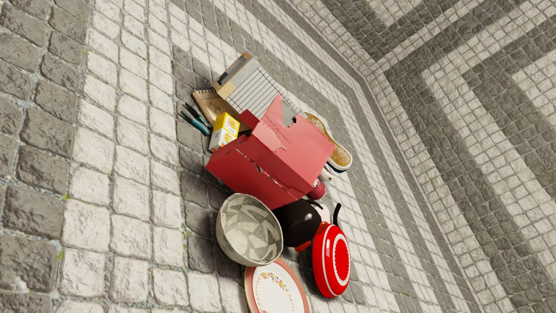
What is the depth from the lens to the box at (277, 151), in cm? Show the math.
Edges: (299, 113), (236, 192)
Real size parallel to the image plane ≈ 24.4 cm
Size in the image = √((299 - 236)² + (192 - 113)²) = 101 px
Focal length ≈ 400 px
Depth = focal length × real size / size in the image = 400 × 24.4 / 101 = 96.6 cm
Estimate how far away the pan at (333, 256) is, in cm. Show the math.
Edges: (339, 203), (326, 297)
Real size parallel to the image plane ≈ 28.9 cm
Size in the image = √((339 - 326)² + (297 - 203)²) = 95 px
Depth = focal length × real size / size in the image = 400 × 28.9 / 95 = 121.7 cm
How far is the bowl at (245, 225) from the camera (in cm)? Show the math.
Edges: (248, 194), (248, 266)
Real size parallel to the image plane ≈ 16.7 cm
Size in the image = 266 - 194 = 72 px
Depth = focal length × real size / size in the image = 400 × 16.7 / 72 = 92.8 cm
